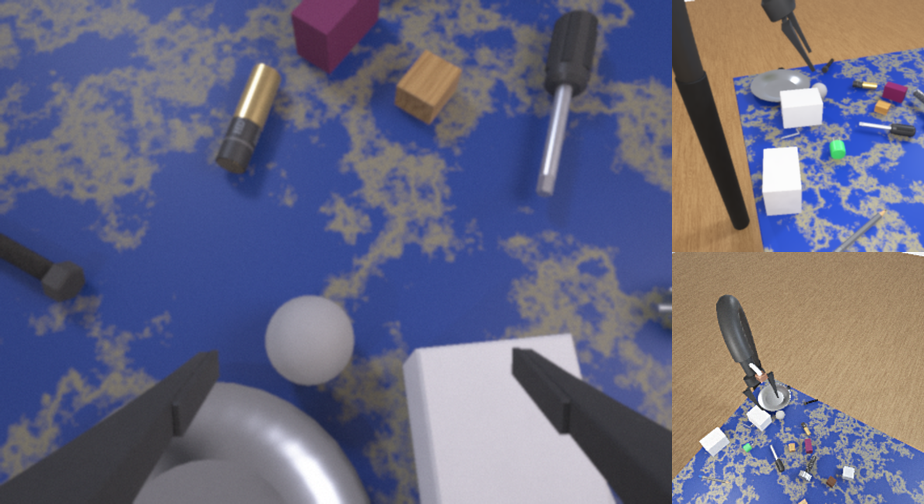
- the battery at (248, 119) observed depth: 300 millimetres
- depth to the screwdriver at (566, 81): 299 millimetres
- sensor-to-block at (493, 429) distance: 200 millimetres
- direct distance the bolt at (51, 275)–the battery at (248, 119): 134 millimetres
